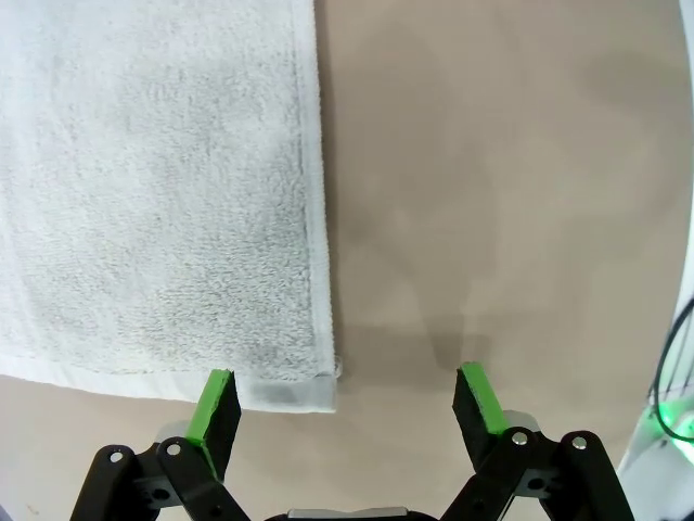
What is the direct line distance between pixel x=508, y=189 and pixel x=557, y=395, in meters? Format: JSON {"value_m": 0.10}
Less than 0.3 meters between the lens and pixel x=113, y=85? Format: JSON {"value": true}
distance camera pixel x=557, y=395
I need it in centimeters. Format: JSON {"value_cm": 15}
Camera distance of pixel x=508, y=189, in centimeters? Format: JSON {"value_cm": 13}
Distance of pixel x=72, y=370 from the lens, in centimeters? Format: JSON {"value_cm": 17}
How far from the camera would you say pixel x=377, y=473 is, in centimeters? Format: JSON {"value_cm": 17}
